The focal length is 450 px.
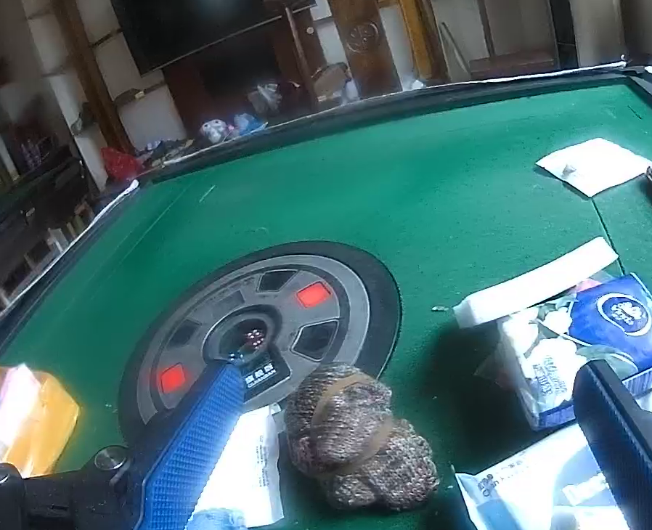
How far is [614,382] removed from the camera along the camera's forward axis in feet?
0.280

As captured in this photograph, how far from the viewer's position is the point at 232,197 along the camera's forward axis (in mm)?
567

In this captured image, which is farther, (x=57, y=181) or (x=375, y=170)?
(x=57, y=181)

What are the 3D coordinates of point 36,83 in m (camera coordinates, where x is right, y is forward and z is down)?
(-2.236, 2.634, -1.276)

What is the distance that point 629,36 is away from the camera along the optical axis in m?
1.451

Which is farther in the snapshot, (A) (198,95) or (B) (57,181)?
(A) (198,95)

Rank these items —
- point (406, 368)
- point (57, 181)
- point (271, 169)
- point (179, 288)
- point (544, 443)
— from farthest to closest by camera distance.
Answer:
point (57, 181) → point (271, 169) → point (179, 288) → point (406, 368) → point (544, 443)

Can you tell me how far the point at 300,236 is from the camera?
16.64 inches

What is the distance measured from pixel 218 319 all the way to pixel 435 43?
2.026m

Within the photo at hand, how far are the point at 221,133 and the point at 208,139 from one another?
107 mm

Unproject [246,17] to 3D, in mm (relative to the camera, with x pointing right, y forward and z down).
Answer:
(-478, 2132, -1312)

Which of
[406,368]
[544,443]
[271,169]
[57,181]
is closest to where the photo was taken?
[544,443]

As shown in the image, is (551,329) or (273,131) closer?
(551,329)

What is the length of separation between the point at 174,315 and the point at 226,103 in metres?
2.456

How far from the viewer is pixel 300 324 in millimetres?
319

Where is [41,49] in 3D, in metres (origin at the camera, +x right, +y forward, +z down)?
(-2.092, 2.423, -1.438)

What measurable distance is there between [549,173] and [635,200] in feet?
0.295

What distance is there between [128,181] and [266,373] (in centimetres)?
277.0

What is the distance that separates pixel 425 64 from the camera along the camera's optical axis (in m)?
2.076

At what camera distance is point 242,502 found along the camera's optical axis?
21.6 centimetres

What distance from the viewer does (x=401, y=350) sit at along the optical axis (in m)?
0.266

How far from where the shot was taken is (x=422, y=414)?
22.5 cm

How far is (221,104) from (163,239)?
90.00 inches
